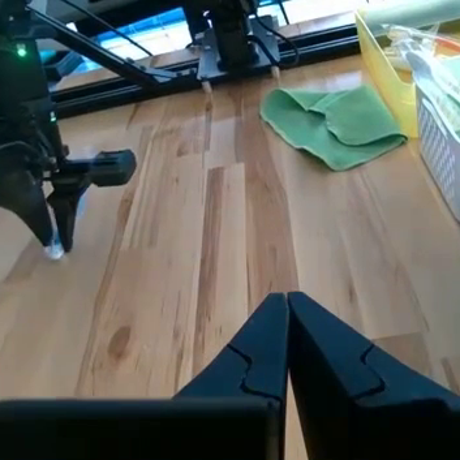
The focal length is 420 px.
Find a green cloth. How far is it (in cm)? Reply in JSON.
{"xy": [338, 124], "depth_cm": 48.8}
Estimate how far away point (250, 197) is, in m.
0.45
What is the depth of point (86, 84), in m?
0.73
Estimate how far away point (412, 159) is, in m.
0.43
